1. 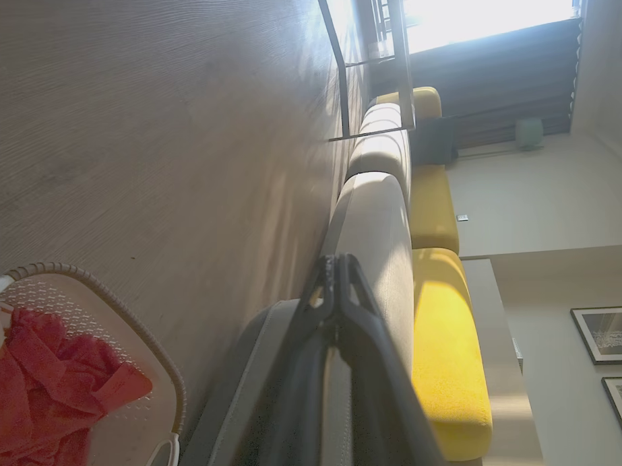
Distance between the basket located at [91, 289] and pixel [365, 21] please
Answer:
3.73 meters
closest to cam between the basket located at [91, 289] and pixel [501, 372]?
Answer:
The basket located at [91, 289]
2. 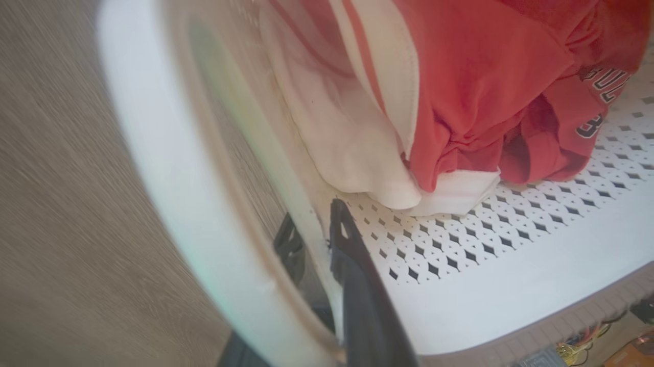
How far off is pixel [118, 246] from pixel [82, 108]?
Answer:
0.15 meters
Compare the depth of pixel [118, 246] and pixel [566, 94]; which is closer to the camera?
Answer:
Pixel [566, 94]
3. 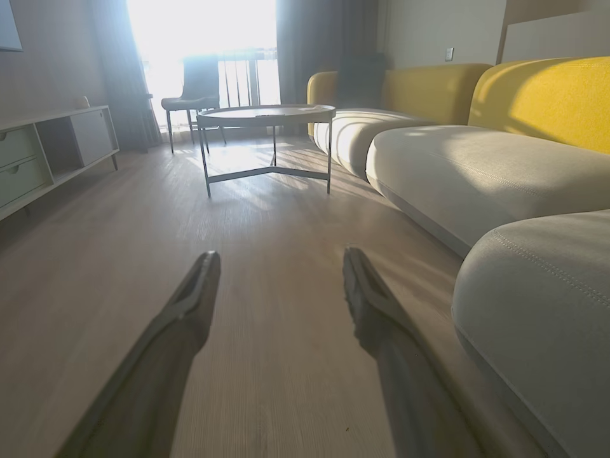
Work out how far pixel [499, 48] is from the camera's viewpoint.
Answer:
2.11 meters
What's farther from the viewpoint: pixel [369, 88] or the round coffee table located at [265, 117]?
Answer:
Pixel [369, 88]
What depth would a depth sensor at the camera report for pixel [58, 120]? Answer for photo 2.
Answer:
0.19 meters
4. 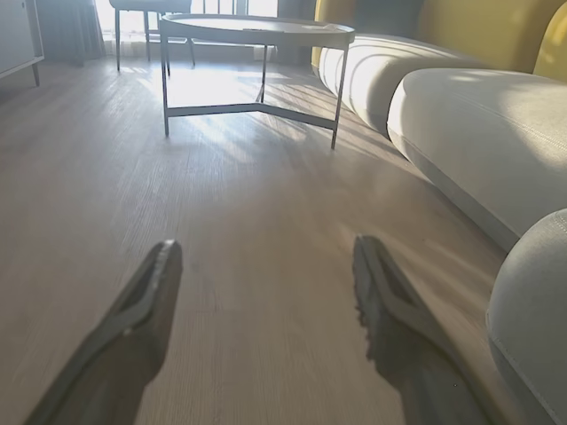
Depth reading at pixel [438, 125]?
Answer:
1.41 meters
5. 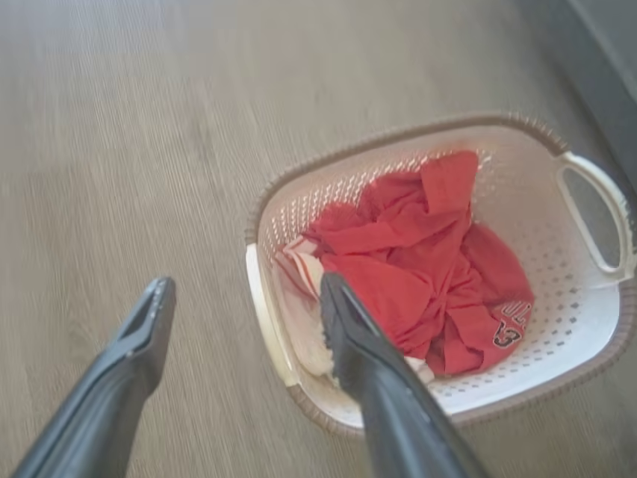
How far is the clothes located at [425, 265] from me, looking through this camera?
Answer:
0.40 meters
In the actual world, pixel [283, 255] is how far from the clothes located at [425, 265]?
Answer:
0.15 meters
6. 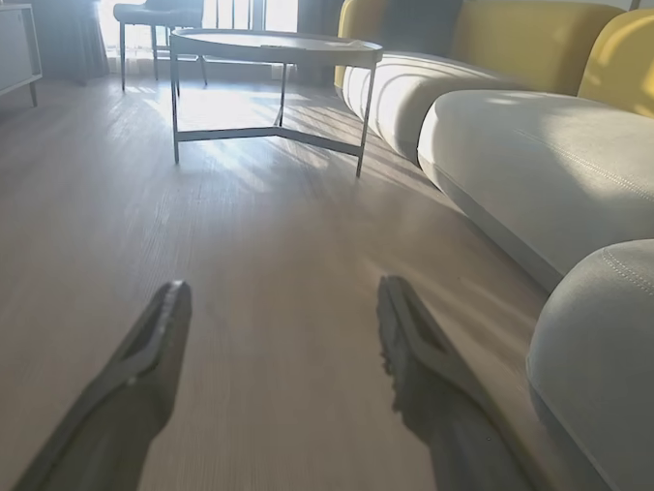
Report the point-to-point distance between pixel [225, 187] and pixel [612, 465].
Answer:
1.36 meters
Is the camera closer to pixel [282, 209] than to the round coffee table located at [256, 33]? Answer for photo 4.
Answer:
Yes
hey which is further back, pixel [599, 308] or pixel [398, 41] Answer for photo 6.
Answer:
Pixel [398, 41]
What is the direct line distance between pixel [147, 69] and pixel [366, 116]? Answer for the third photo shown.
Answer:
2.86 meters
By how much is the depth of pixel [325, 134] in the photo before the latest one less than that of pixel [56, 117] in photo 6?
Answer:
1.82 meters
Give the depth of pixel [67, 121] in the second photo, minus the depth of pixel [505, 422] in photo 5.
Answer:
-0.25 meters
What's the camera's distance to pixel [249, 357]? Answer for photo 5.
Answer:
0.43 meters
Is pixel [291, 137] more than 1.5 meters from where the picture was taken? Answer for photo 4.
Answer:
Yes
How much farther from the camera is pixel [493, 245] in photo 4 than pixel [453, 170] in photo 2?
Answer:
1.07 meters
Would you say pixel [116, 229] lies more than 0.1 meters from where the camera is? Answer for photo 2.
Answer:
Yes
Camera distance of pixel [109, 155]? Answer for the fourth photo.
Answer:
1.66 meters
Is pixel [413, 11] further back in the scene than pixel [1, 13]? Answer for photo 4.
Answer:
Yes
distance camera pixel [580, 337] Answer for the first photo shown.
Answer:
2.29 meters
